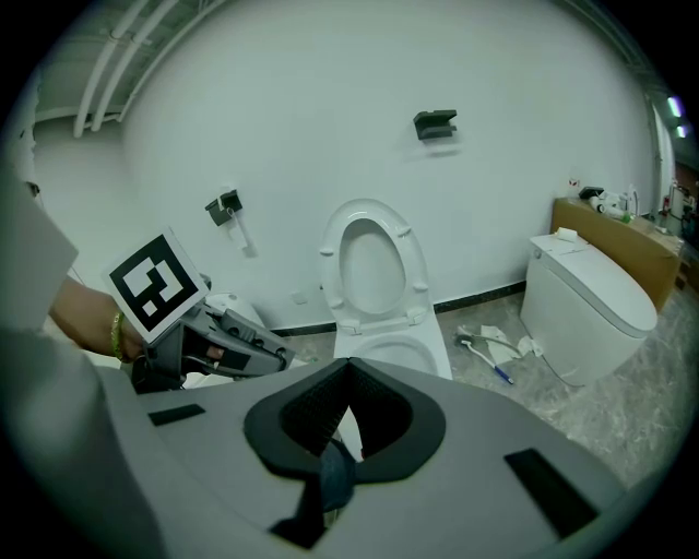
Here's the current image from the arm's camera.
Q1. please estimate depth for point x=341, y=159
Round it.
A1. Approximately 66 cm.

Q2. In this picture, how far from the camera is point x=292, y=310? Round it.
A2. Approximately 116 cm.

Q3. Is point x=447, y=419 in excess of 8 cm from the lens? (yes/no)
A3. No.

Q4. Looking at this photo, what's the depth of point x=273, y=290? Round it.
A4. Approximately 108 cm.

